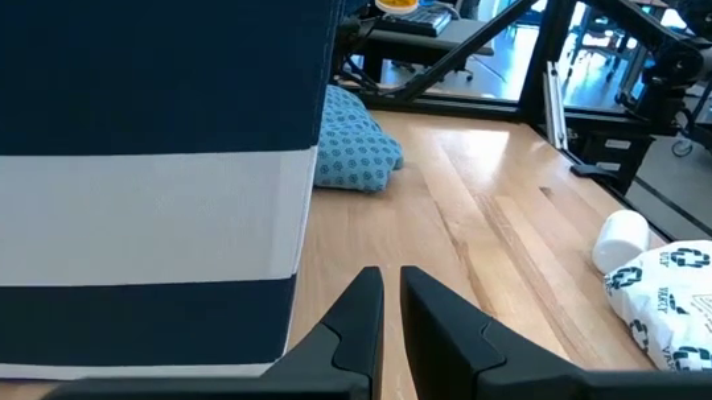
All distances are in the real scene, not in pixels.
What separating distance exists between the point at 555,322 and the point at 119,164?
0.310 m

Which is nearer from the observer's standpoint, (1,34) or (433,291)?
(433,291)

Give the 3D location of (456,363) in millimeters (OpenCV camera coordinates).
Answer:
(15, 25, 66)

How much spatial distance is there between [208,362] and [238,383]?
0.214 m

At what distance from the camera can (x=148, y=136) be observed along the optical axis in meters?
0.138

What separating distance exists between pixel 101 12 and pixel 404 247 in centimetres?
31.1

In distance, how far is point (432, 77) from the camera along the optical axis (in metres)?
0.739

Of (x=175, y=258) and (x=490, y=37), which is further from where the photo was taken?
(x=490, y=37)

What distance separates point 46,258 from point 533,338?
11.67 inches

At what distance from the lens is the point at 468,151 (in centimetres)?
61.4

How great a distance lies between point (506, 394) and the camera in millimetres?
50

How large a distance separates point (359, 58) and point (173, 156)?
1.031m

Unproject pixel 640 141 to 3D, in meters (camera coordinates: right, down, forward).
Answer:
(0.517, -0.106, 0.786)

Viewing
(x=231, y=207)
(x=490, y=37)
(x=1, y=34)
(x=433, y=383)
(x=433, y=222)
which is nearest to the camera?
(x=433, y=383)

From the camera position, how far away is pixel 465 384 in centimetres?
6.3

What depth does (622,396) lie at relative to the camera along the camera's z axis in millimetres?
35

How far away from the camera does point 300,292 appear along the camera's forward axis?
1.052 feet

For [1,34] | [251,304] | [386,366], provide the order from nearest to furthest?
[1,34] → [251,304] → [386,366]

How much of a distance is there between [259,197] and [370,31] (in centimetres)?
99.6

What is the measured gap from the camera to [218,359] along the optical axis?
223mm

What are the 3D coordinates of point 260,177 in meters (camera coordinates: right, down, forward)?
(-0.034, -0.008, 0.154)

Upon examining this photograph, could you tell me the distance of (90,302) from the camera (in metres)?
0.187

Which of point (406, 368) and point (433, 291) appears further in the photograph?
point (406, 368)
